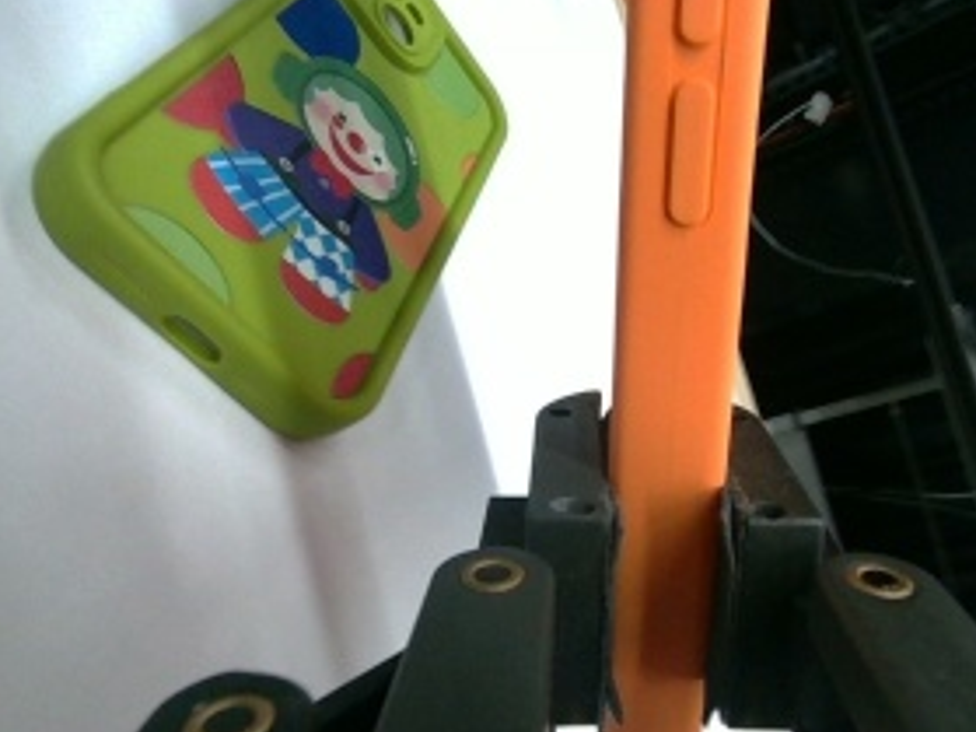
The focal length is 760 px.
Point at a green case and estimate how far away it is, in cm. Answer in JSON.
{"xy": [260, 183], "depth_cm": 15.7}
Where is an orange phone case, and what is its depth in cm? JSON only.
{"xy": [697, 19], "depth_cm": 6.8}
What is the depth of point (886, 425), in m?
1.775
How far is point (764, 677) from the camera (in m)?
0.077
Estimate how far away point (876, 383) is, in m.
1.708
